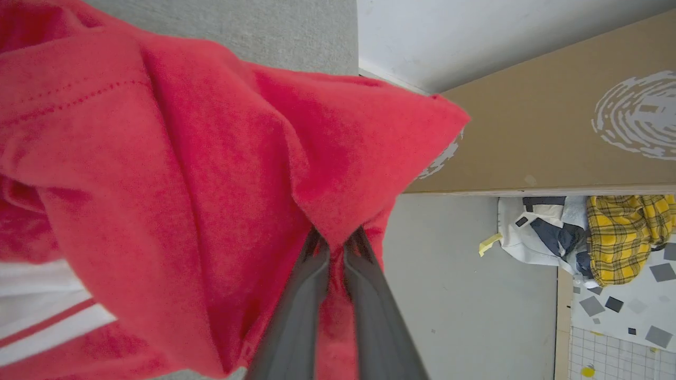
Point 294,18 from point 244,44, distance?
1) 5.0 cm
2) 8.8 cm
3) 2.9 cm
1) 5.0 cm
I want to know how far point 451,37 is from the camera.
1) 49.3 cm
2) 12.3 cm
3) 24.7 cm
1) 49.3 cm
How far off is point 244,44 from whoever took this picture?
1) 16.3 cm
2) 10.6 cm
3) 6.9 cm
1) 16.3 cm
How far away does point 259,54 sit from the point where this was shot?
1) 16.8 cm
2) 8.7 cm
1) 16.8 cm
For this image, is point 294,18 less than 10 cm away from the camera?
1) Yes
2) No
2) No
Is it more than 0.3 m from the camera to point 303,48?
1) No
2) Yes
1) No
